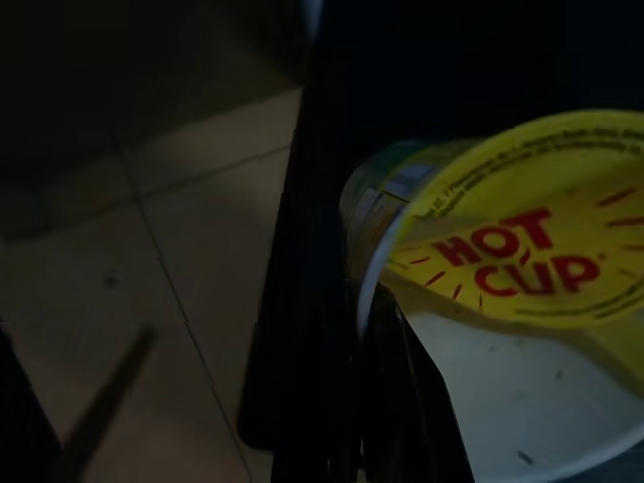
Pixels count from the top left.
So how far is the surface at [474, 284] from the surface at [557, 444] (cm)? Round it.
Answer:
Around 5 cm.
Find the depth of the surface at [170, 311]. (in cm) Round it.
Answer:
Around 72 cm.
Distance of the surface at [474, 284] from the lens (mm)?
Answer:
Around 142 mm.
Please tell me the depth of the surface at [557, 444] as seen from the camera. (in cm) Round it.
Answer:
Around 11 cm.
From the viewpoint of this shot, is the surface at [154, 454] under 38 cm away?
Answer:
No.
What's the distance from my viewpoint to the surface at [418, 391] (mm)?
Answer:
Around 70 mm.
